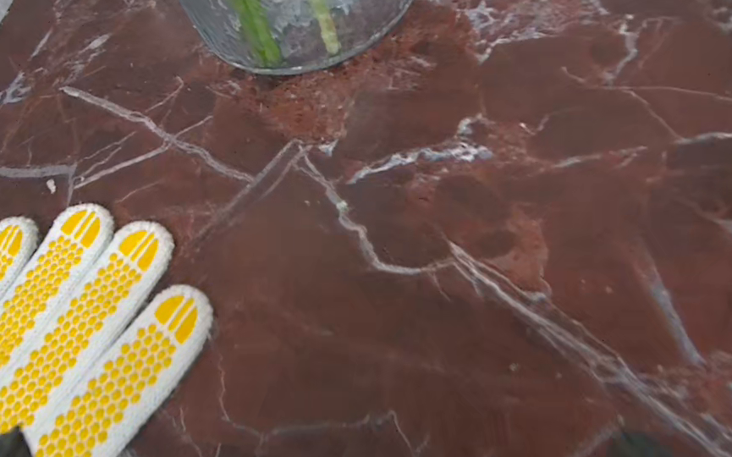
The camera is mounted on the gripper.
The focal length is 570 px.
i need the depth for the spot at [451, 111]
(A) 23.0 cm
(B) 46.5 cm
(A) 23.0 cm

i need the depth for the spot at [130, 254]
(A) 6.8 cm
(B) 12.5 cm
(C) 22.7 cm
(C) 22.7 cm

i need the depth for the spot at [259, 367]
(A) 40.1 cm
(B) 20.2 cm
(B) 20.2 cm

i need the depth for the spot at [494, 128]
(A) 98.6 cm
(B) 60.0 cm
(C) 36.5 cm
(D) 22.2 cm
(D) 22.2 cm

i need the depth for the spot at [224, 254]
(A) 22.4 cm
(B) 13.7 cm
(A) 22.4 cm

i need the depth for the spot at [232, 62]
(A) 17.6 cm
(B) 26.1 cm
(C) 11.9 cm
(B) 26.1 cm

